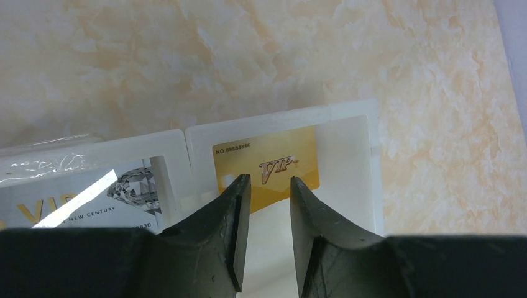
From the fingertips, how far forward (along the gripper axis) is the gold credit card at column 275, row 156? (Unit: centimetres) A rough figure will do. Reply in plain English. The axial distance from the jaws to the gold credit card at column 275, row 156 is 4 cm.
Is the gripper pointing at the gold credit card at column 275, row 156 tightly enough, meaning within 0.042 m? yes
